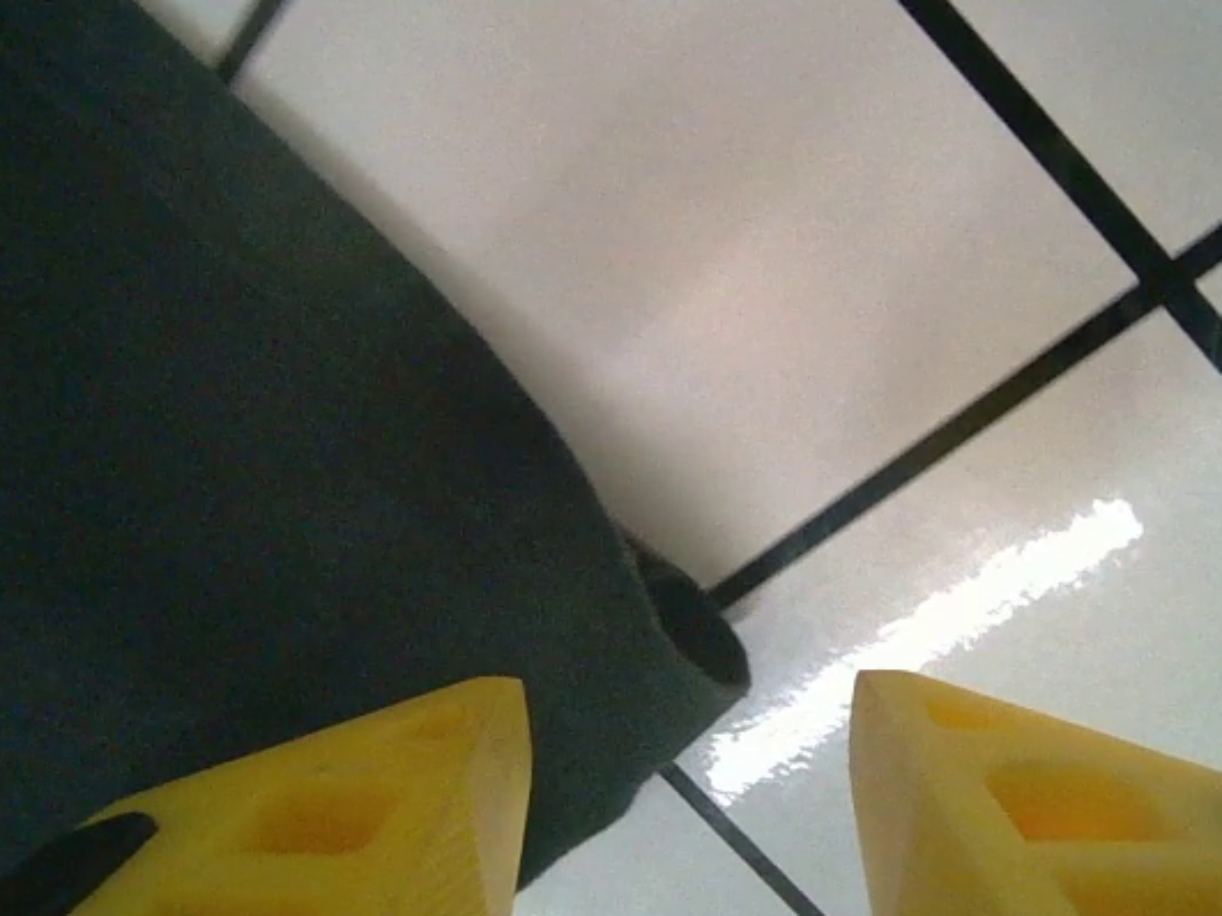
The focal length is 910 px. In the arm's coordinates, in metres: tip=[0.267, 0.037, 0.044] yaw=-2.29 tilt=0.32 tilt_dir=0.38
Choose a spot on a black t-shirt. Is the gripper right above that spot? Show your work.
Black t-shirt: at (231, 539)
Where the gripper would land: (760, 551)
Gap right in the picture ≈ -0.082 m
Gap up in the picture ≈ -0.004 m
Picture right, in the arm's axes = (cos(yaw), sin(yaw)) = (cos(-2.29), sin(-2.29)) = (-0.659, -0.752)
Picture up, in the arm's axes = (-sin(yaw), cos(yaw)) = (0.752, -0.659)
Move = gap right * picture right + gap up * picture up = -0.082 * (-0.659, -0.752) + (-0.004) * (0.752, -0.659) = (0.051, 0.064) m
New position = tip + move = (0.267, 0.037) + (0.051, 0.064) = (0.318, 0.101) m
Length of the move = sqrt(0.051^2 + 0.064^2) = 0.082 m
Lined up (within 0.02 m)? 0.082 >= 0.02, so no
